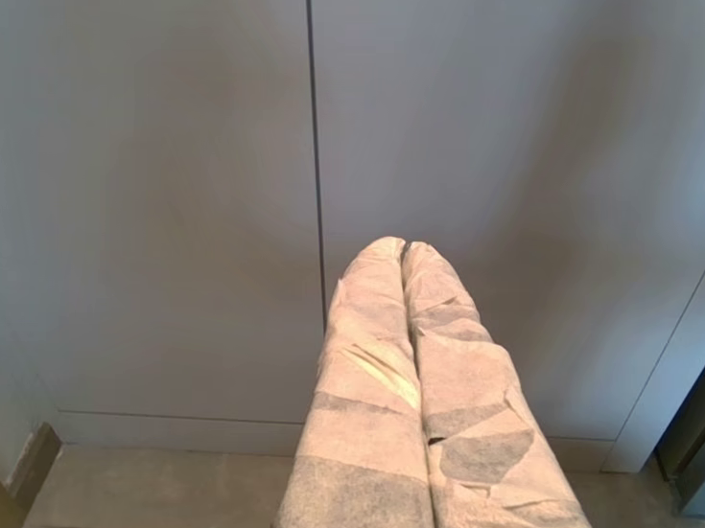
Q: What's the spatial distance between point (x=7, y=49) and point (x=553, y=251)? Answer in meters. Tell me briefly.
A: The segment joining point (x=7, y=49) and point (x=553, y=251) has a length of 0.619 m.
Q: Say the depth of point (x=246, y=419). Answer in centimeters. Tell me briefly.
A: Point (x=246, y=419) sits 103.7 cm from the camera.
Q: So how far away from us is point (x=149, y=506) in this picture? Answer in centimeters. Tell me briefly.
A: The camera is separated from point (x=149, y=506) by 104.0 cm.
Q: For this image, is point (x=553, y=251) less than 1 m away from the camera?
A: yes
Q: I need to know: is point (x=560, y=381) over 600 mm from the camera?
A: yes
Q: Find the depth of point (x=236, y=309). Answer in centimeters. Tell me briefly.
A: The depth of point (x=236, y=309) is 84.8 cm.
